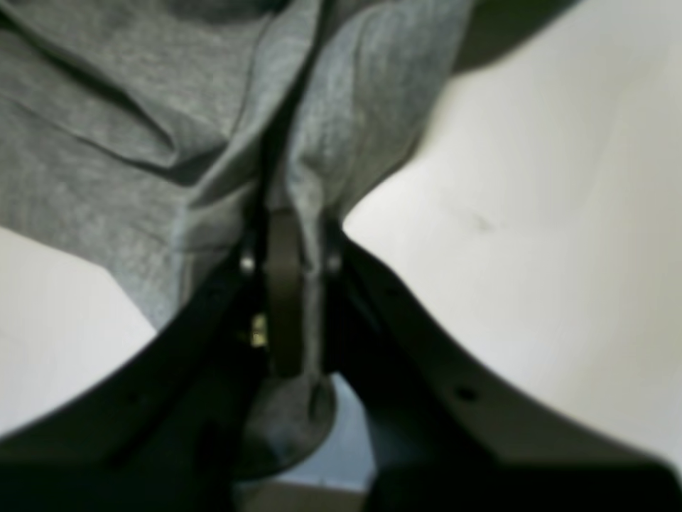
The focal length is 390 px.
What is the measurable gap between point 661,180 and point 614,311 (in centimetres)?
5.1

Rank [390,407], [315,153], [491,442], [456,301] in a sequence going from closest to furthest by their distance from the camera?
1. [491,442]
2. [390,407]
3. [315,153]
4. [456,301]

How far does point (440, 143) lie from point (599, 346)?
0.312ft

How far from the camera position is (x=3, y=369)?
5.75 inches

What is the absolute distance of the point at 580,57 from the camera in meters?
0.15

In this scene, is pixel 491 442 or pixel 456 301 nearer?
pixel 491 442

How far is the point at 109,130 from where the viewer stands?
0.431 feet

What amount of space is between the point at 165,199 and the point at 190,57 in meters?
0.05

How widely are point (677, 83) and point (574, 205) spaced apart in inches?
2.36

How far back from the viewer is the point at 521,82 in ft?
0.51

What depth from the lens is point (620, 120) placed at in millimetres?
155

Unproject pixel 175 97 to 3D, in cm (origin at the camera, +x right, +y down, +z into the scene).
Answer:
(-5.7, -5.5, 13.0)

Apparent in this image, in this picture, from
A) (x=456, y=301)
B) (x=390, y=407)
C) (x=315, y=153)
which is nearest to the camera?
(x=390, y=407)

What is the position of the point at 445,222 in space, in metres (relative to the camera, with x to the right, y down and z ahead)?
(0.039, -0.012, 0.152)

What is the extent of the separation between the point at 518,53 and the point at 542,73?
0.038 ft

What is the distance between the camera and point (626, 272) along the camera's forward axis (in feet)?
0.50

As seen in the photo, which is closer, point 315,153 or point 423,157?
point 315,153

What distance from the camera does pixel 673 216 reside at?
154 millimetres

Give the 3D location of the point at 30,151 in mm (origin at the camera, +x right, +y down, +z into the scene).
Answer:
(-112, -38, 129)

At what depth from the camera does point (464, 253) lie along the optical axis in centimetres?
15.1

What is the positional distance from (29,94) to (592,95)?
8.15 inches

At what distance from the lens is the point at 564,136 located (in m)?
0.15

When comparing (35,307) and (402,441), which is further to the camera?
(35,307)
